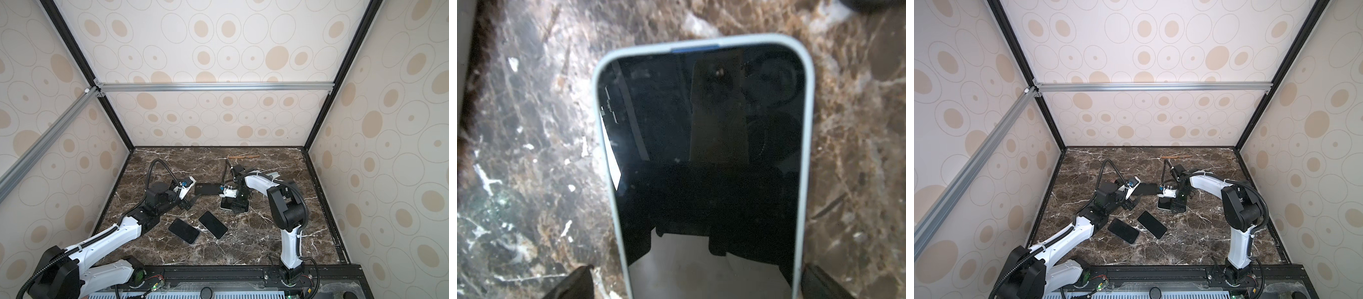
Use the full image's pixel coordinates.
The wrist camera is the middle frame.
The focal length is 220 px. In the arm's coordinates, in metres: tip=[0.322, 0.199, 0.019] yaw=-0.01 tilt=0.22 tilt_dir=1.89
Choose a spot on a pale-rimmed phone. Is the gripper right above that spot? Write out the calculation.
Pale-rimmed phone: pixel (705, 162)
Where the gripper would land: (695, 268)
Error right in the picture ≈ 0.004 m
Error up in the picture ≈ 0.048 m
Picture right, in the arm's axes = (cos(yaw), sin(yaw)) = (cos(-0.01), sin(-0.01)) = (1.000, -0.010)
Picture up, in the arm's axes = (-sin(yaw), cos(yaw)) = (0.010, 1.000)
Move = error right * picture right + error up * picture up = 0.004 * (1.000, -0.010) + 0.048 * (0.010, 1.000) = (0.004, 0.048) m
Goal = tip + move = (0.322, 0.199) + (0.004, 0.048) = (0.326, 0.247) m
Length of the move = sqrt(0.004^2 + 0.048^2) = 0.048 m
Lined up (within 0.02 m)? 0.048 >= 0.02, so no
